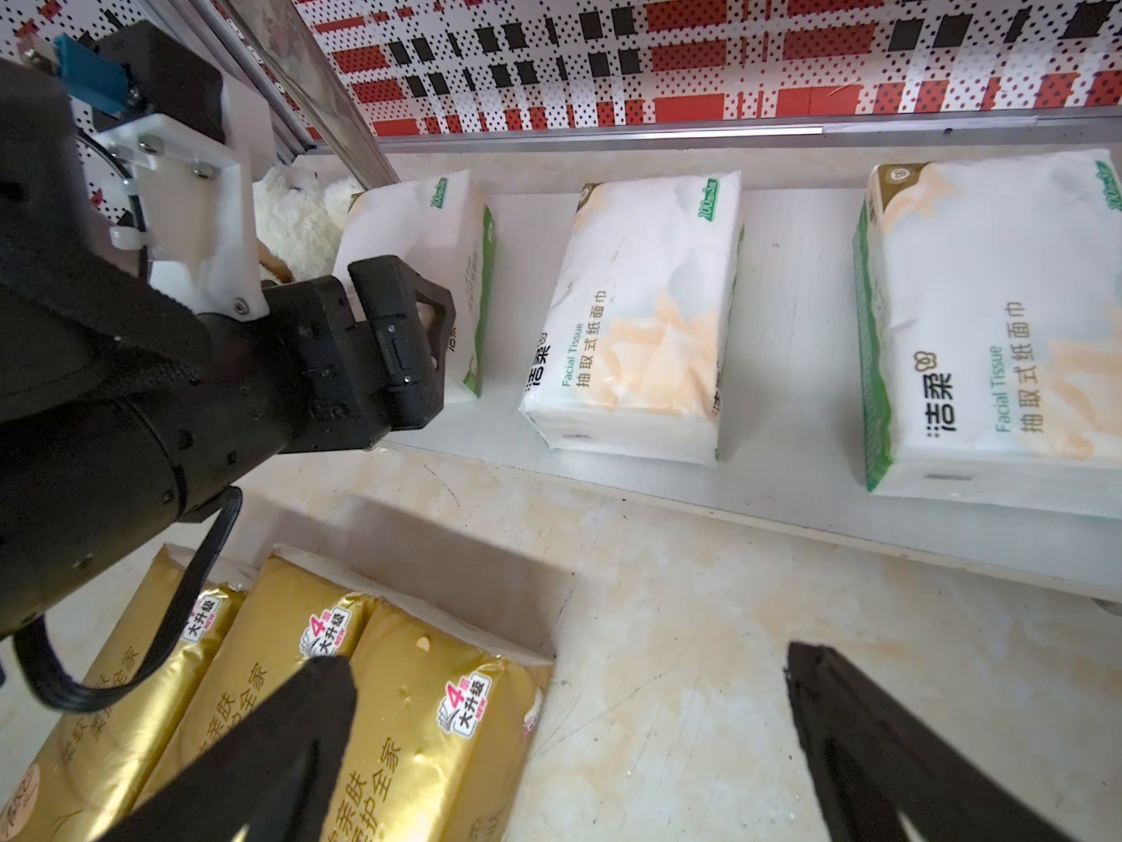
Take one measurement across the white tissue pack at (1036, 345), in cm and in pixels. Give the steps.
Physical size ≈ 13.9 cm
Edges: (1024, 156), (1047, 508)
Size in pixels = sqrt((1047 - 1024)^2 + (508 - 156)^2) = 353 px
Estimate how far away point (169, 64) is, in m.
0.156
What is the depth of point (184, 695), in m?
0.266
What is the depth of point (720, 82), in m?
0.452
